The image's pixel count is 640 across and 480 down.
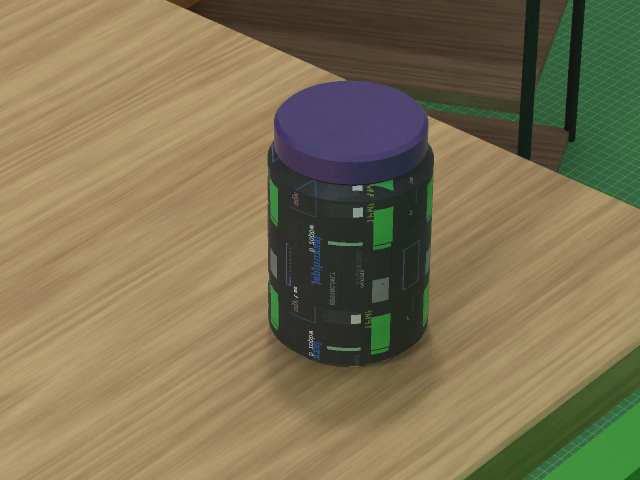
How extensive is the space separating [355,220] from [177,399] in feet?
0.37

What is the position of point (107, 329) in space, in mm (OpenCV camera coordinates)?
(-96, 41, 1139)

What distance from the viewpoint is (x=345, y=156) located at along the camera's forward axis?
1.05 m

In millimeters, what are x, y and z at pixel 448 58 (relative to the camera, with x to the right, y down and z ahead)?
(113, -160, 2216)

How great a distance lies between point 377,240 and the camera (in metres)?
1.07

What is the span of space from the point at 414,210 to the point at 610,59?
1.59 m

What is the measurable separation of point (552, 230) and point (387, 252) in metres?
0.15

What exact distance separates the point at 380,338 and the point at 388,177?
0.08 m

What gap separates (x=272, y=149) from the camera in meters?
1.09

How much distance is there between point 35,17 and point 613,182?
114.4 centimetres

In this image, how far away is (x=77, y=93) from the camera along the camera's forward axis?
1.31m

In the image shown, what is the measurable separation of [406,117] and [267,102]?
238 mm

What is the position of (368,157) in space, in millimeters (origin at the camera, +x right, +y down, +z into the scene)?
(20, -35, 1054)

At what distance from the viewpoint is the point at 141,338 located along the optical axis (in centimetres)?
113.4

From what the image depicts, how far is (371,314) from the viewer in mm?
1095

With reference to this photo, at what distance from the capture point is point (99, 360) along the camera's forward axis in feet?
3.67

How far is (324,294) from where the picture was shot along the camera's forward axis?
3.574 feet

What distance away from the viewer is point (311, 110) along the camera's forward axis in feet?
3.56
